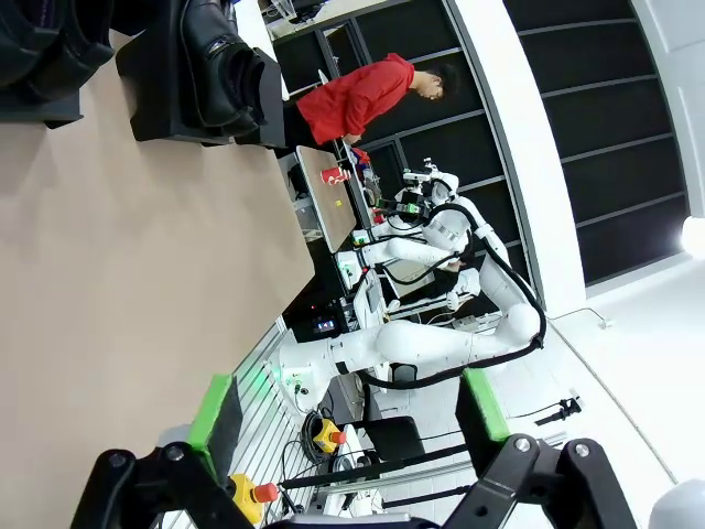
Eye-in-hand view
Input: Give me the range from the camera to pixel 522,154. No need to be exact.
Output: About 14 feet.
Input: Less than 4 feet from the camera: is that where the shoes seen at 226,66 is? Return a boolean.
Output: True
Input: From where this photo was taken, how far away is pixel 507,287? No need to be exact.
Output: About 3 feet.
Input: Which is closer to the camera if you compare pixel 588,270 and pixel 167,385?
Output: Pixel 167,385.
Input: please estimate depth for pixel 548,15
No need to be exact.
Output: About 12 feet.
